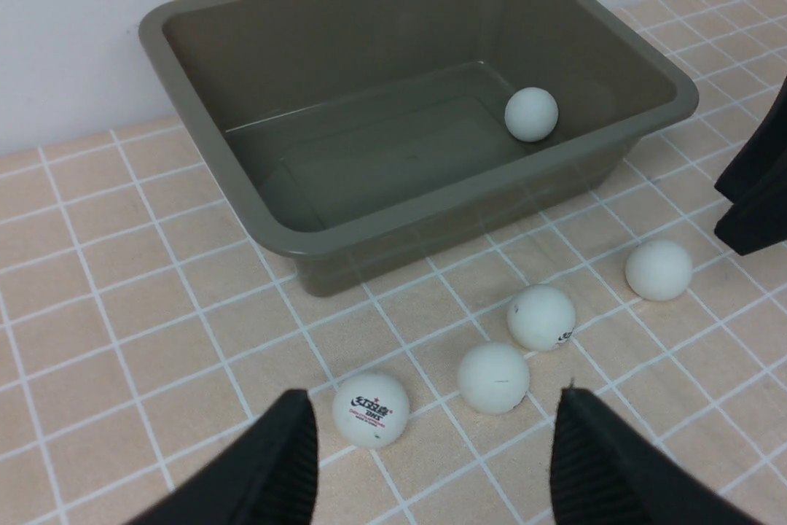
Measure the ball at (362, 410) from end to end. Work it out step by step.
Real size ≈ 3.8 cm
Endpoints: (332, 410), (409, 410)
Size in the image = 409 − 332 = 77 px
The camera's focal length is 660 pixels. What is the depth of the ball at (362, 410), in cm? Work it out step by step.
Distance = focal length × real size / size in the image = 660 × 3.8 / 77 = 32.6 cm
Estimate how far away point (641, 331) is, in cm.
41.4
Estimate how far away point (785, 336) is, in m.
0.426
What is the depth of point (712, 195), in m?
0.510
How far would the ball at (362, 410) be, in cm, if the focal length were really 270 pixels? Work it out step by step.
Distance = focal length × real size / size in the image = 270 × 3.8 / 77 = 13.3 cm
